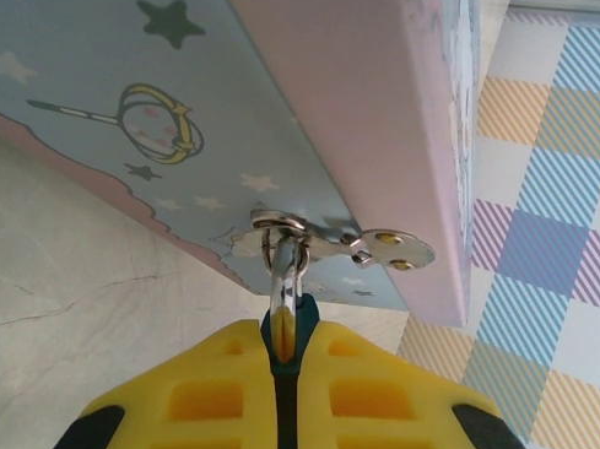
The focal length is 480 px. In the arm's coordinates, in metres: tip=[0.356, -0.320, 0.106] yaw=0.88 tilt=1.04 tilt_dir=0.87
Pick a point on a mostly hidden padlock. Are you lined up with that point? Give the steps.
Mostly hidden padlock: at (284, 296)
Going straight down, the gripper lands at: (26, 235)
Offset right in the image ≈ 0.000 m
Offset up in the image ≈ 0.014 m, ignoring height (the point only appears below the landing spot because of the viewpoint)
Image right, in the arm's axes = (cos(yaw), sin(yaw)) = (cos(0.88), sin(0.88)) = (0.637, 0.771)
Image up, in the arm's axes = (-sin(yaw), cos(yaw)) = (-0.771, 0.637)
Move = offset right × image right + offset up × image up = 0.000 × (0.637, 0.771) + 0.014 × (-0.771, 0.637) = (-0.011, 0.009) m
New position = tip + move = (0.356, -0.320) + (-0.011, 0.009) = (0.345, -0.311) m
Length of the move = √((-0.011)² + 0.009²) = 0.014 m
Lined up (within 0.02 m)? 0.014 < 0.02, so yes
